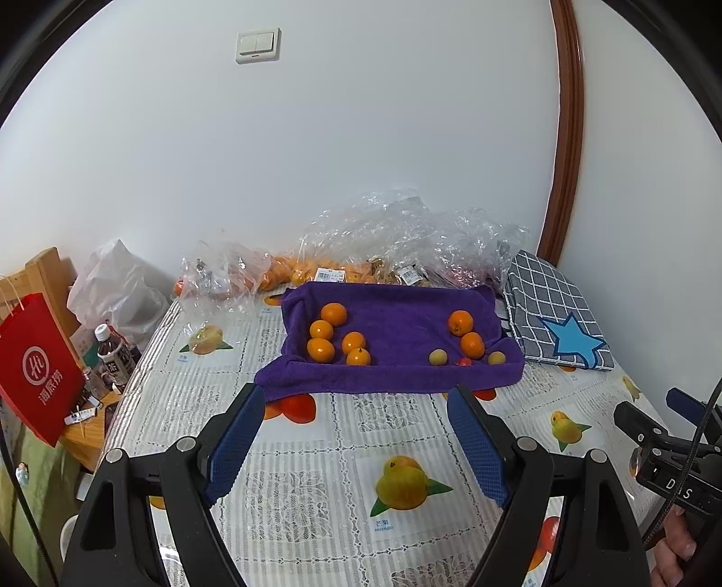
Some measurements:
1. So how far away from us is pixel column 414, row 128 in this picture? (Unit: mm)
498 mm
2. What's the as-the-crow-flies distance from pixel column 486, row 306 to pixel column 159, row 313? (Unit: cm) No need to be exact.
69 cm
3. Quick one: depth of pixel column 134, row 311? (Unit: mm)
450 mm
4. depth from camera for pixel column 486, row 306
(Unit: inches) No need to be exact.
18 in
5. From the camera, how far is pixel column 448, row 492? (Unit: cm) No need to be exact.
23 cm
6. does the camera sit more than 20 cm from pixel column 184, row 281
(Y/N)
Y
